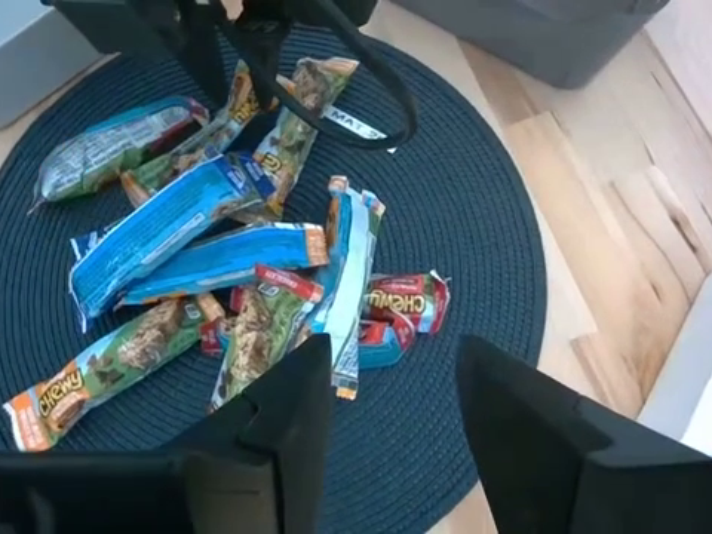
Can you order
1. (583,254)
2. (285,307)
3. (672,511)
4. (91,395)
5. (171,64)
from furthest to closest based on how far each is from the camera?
(171,64) → (583,254) → (91,395) → (285,307) → (672,511)

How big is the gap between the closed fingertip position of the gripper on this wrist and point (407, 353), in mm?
194

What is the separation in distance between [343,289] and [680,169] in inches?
9.79

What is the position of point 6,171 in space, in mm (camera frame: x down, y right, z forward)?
(-68, -247, 334)

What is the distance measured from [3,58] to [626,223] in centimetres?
41.8

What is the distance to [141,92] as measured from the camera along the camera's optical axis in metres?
0.35

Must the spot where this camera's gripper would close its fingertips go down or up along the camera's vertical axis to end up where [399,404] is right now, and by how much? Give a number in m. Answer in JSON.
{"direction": "down", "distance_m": 0.064}

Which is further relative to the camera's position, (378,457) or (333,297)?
(378,457)

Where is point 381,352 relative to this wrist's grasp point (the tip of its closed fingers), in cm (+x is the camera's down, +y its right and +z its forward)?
(3.0, 0.6, 17.1)

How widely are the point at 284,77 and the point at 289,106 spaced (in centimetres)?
7.4

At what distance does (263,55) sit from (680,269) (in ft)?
0.95

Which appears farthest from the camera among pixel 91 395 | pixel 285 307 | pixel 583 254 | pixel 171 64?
pixel 171 64

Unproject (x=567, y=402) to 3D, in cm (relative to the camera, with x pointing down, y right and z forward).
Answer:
(2.0, 3.2, 7.2)

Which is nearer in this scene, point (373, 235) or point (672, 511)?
point (672, 511)

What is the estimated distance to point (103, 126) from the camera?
319 mm

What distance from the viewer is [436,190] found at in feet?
1.07

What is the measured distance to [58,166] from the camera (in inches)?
12.19

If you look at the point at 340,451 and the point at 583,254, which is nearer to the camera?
the point at 340,451

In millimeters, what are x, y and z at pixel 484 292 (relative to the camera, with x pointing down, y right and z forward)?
(17, 82, 307)

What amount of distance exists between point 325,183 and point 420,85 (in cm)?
10.0

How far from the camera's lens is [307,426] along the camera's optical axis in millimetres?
75

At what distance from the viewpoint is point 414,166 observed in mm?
330

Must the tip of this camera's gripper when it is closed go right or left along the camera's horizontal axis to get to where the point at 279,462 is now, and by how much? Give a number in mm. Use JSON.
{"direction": "left", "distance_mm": 18}

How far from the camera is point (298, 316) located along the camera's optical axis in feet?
0.83

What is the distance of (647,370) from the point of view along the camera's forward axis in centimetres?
29.6

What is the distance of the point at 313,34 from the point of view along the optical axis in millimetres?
358

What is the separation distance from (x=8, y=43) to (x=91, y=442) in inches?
10.02
